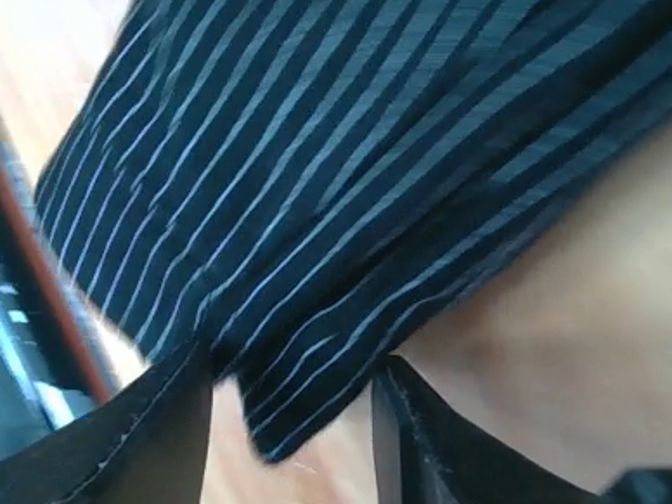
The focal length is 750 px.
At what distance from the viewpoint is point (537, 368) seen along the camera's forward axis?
0.460 feet

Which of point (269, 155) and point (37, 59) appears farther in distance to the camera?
point (37, 59)

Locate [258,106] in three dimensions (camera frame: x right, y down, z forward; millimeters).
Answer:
(-15, -27, 141)

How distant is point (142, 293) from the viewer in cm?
16.4

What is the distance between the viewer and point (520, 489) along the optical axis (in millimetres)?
78

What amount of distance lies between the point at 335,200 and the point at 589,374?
5.6 centimetres

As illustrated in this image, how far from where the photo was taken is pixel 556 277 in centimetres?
13.1

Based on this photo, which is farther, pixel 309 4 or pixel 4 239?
pixel 4 239

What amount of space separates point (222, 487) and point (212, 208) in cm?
10.0

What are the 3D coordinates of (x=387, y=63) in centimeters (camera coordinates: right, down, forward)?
(0.8, -3.2, 12.6)

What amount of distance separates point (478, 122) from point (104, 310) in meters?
0.100

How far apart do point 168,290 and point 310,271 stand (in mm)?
38

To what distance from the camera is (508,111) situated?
0.383 feet

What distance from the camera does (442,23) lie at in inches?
4.73

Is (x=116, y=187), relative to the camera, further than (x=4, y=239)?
No

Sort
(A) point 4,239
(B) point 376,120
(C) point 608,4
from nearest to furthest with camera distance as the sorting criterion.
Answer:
1. (C) point 608,4
2. (B) point 376,120
3. (A) point 4,239

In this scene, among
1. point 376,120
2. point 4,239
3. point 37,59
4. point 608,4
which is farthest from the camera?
point 4,239

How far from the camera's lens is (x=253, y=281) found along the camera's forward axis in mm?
145

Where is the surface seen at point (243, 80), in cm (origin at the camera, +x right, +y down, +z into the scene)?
(-1.8, -3.2, 14.2)

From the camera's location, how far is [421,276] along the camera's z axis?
0.130 meters

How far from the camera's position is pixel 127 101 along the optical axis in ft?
0.519

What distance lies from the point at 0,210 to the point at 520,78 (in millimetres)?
187

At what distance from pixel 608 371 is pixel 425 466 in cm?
6.0
